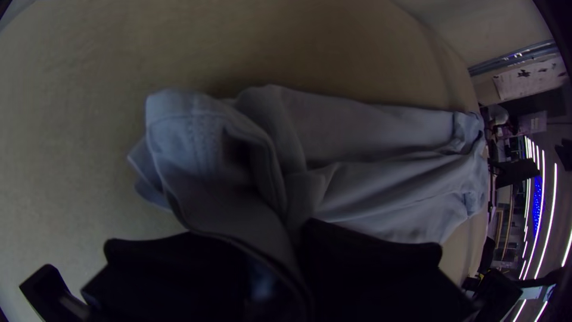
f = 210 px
From the look of it, the surface at column 386, row 33 is 19.6cm from the camera.
Measured from the camera, the surface at column 320, row 211 is 12.9cm away.
In camera coordinates, the surface at column 309, row 131 has a depth of 13.1cm.
Measured from the camera, the farther of the surface at column 246, row 58 and the surface at column 115, row 123 is the surface at column 246, row 58.
